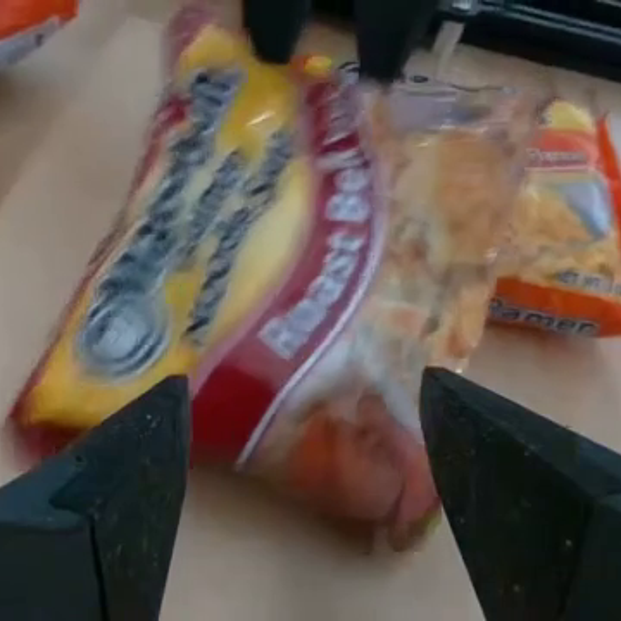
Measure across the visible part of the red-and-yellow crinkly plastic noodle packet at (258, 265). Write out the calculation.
True span ≈ 9.6 cm
Edges: (116, 225), (481, 328)
Apparent span = √((481 − 116)² + (328 − 225)²) = 379 px
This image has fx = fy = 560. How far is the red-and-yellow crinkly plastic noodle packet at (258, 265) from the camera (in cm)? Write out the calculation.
Distance from the camera = focal length × true span ÷ apparent span = 560 × 9.6 ÷ 379 = 14.2 cm
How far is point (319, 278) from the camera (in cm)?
13.3
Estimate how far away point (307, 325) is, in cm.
12.9
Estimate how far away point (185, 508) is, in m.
0.138
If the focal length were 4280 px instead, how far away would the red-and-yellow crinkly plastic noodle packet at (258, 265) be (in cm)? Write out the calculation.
Distance from the camera = focal length × true span ÷ apparent span = 4280 × 9.6 ÷ 379 = 108.4 cm
